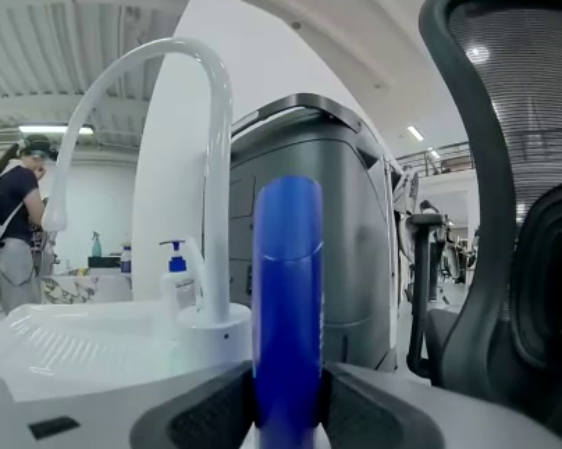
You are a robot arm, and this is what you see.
Q: How far into the scene is the surface at [117, 170], counting from the camera? (Unit: inches) Tell me briefly.
A: 139.9 inches from the camera.
Q: By what amount is the surface at [189, 170] deeper than the surface at [359, 139]? (Unit: inches) Tell me briefly.
A: Estimated 8.5 inches.
Q: How far away from the viewer does the surface at [139, 174] sit? (Unit: inches) Answer in a sentence.
A: The surface at [139, 174] sits about 26.2 inches away.
Q: How much distance separates the camera from the surface at [305, 385]? (Unit: inches) Tell me briefly.
A: Close to 2.6 inches.
